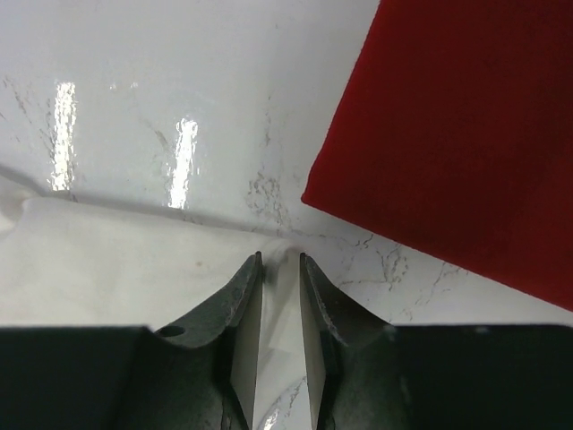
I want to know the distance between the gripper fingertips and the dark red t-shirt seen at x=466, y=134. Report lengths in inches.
3.3 in
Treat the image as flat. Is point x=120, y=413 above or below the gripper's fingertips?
below
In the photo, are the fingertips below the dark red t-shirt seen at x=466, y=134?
yes
